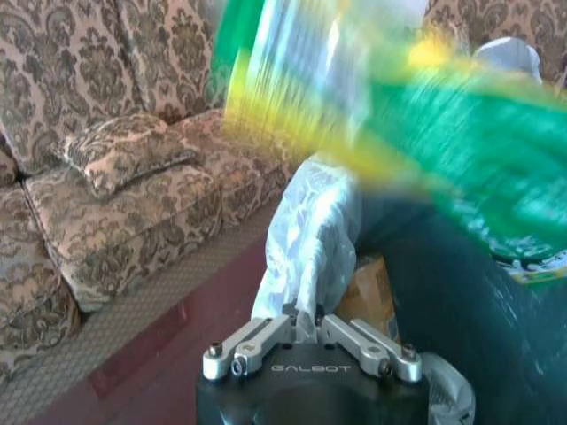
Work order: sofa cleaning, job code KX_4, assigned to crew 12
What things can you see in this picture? I can see a patterned sofa with a cushion, crumpled clear plastic, a brown box, a blurred green and yellow item, a dark surface and a gripper.
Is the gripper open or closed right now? The gripper looks closed, with its fingertips brought together at the clear plastic.
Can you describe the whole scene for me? A gripper marked GALBOT points into a room, with crumpled clear plastic at its fingertips and a brown box just behind. A sofa with an ornate dark pattern on pale fabric fills the left and back of the view. A green and yellow item is blurred across the upper right, above a dark surface.
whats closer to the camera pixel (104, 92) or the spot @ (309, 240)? The spot @ (309, 240).
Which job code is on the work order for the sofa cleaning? KX_4
